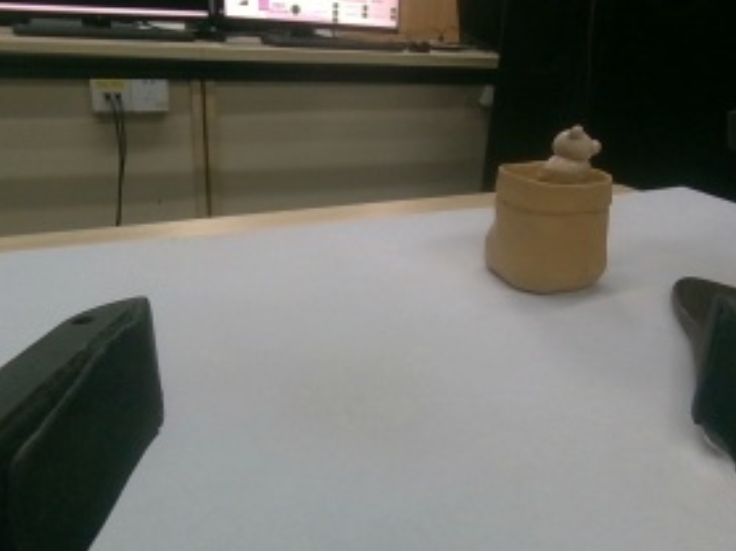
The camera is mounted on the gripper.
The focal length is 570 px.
the distant cup at (547,230) camera range - 37.0 centimeters
3D dist the distant cup at (547,230) to the spot at pixel (209,549) - 27.4 centimeters
farther item, the spot at pixel (320,481) vs the spot at pixel (455,288) - the spot at pixel (455,288)
farther from camera (the spot at pixel (51,191) vs the spot at pixel (265,547)) - the spot at pixel (51,191)
